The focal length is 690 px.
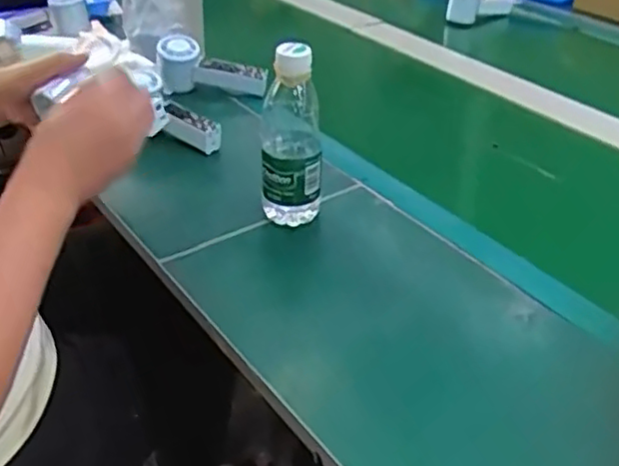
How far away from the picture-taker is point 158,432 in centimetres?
78.8

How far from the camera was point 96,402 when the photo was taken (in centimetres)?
74.0

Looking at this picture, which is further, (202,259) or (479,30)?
(479,30)

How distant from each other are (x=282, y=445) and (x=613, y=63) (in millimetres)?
1001

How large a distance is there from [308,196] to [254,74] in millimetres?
391

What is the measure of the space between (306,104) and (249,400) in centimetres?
74.7

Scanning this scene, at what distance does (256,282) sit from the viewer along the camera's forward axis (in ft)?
2.46

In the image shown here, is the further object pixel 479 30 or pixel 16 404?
pixel 479 30

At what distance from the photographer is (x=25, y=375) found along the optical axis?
642mm

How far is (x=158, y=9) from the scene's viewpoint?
106.6cm

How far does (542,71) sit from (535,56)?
4.4 cm

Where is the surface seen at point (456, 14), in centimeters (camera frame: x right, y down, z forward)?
(30.3, -44.9, 143.0)

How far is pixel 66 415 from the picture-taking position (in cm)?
71.4

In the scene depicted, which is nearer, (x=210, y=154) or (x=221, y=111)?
(x=210, y=154)

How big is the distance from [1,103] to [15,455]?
1.381 feet

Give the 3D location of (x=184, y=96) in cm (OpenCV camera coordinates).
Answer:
(-18.5, -20.2, 102.9)

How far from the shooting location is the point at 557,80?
1.45m

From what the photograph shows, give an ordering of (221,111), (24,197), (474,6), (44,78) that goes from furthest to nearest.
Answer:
(474,6)
(221,111)
(44,78)
(24,197)

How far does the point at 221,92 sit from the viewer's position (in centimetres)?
103.2

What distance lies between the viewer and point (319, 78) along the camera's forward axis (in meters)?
2.05

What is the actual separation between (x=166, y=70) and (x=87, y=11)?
498mm

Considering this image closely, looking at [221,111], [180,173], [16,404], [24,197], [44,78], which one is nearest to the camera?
[24,197]

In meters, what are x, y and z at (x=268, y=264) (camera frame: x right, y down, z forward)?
(-0.044, 0.034, 0.745)
